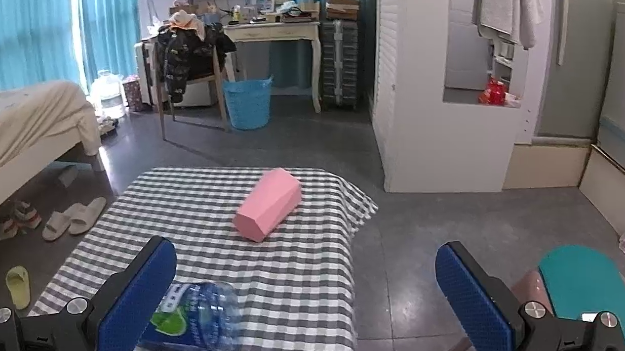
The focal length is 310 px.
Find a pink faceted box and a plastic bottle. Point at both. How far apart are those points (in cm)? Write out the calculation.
Pink faceted box: pixel (272, 200), depth: about 40.7 cm
Plastic bottle: pixel (196, 314), depth: about 22.7 cm
Gap across the image: about 8.8 cm
Depth gap = 40.7 - 22.7 = 18.0 cm
Straight-line distance = sqrt(gap across the image^2 + depth gap^2) = sqrt(8.8^2 + 18.0^2) = 20.0 cm
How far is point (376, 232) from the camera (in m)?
1.16
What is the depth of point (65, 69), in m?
2.65
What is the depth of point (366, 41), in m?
2.29
